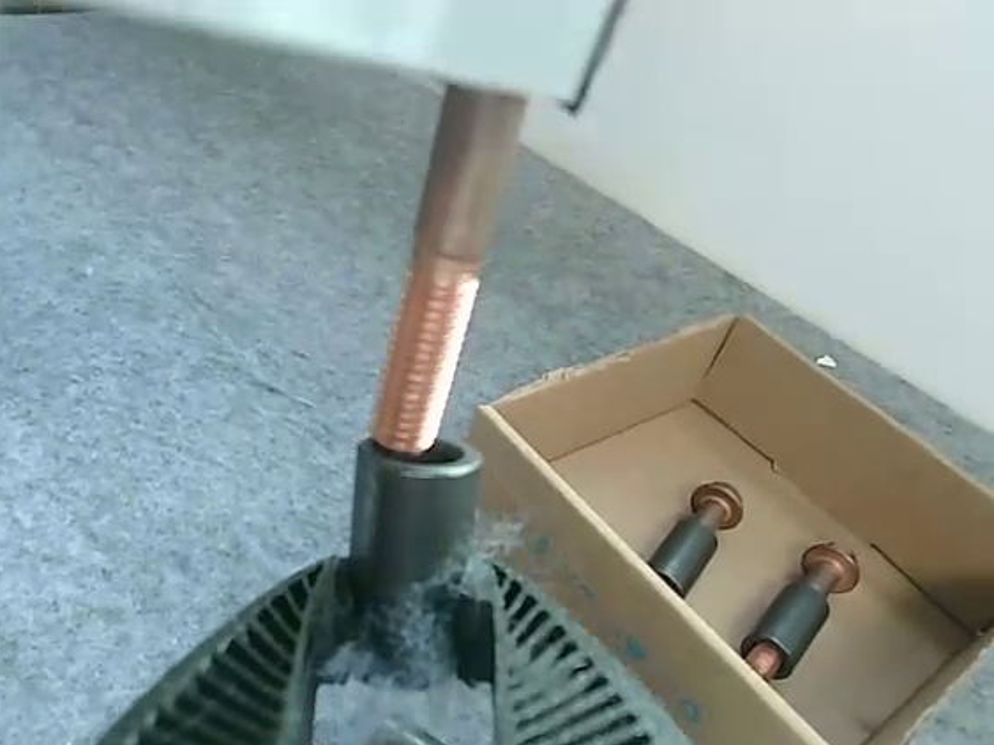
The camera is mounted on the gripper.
Is the measured width of the copper bolt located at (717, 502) above 3 cm? Write 1 for yes and 0 for no.

0

which direction does the copper bolt have to move sideways to be centered in the pic?

left

Toward the copper bolt located at (717, 502), how far does the cardboard box located at (599, 451) need to go in each camera direction: left/right, up/down, forward/back? Answer in centimetres.

right: 4 cm / down: 2 cm / back: 3 cm

